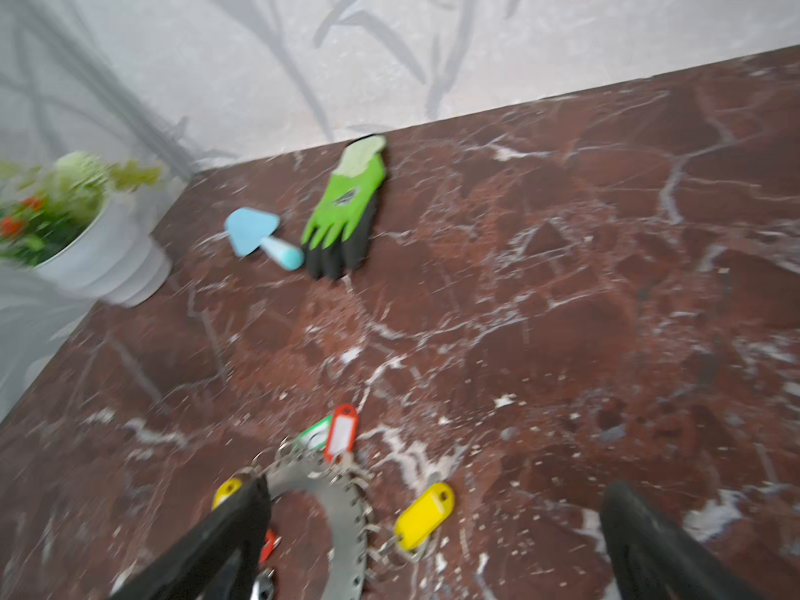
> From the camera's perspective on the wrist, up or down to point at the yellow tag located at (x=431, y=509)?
Down
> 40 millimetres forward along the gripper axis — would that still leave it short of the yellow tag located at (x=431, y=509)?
Yes
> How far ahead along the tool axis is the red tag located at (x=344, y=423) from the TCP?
Approx. 158 millimetres
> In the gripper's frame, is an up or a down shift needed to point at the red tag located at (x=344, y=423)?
Down
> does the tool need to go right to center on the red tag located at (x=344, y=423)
No
